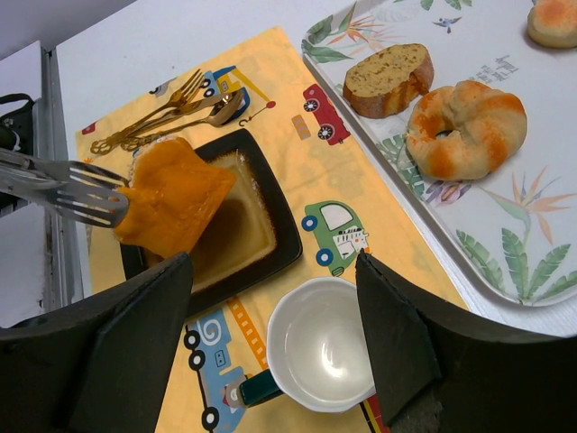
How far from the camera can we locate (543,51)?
0.395 m

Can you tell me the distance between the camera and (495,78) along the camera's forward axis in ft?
1.304

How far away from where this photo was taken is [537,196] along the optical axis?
1.096 feet

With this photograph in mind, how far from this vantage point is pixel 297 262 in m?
0.375

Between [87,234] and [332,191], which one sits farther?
[87,234]

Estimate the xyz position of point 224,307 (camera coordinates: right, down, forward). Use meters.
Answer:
(-0.069, 0.090, 0.374)

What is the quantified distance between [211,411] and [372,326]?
27.6 cm

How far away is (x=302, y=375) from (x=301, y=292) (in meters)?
0.055

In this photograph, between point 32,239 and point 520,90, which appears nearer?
point 520,90

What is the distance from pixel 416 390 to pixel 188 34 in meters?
0.661

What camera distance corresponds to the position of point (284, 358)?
237mm

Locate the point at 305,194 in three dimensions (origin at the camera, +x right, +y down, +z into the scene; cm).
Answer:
(1.9, -3.2, 40.6)

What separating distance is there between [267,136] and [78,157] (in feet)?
1.013

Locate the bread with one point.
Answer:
(171,203)

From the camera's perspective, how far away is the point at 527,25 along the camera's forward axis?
40.4cm

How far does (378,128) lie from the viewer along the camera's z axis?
0.413 m

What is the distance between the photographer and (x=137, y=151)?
512mm

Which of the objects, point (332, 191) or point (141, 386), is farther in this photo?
point (332, 191)
